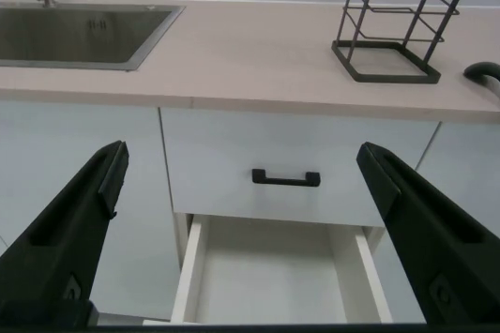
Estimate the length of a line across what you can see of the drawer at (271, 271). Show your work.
True size ~ 32.8 cm
Opposite edges: (182, 269), (376, 274)
Size in the image = sqrt((376 - 182)**2 + (274 - 269)**2) = 194 px
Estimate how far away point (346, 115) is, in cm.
38.4
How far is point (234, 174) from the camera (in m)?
0.484
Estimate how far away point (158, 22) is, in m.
0.731
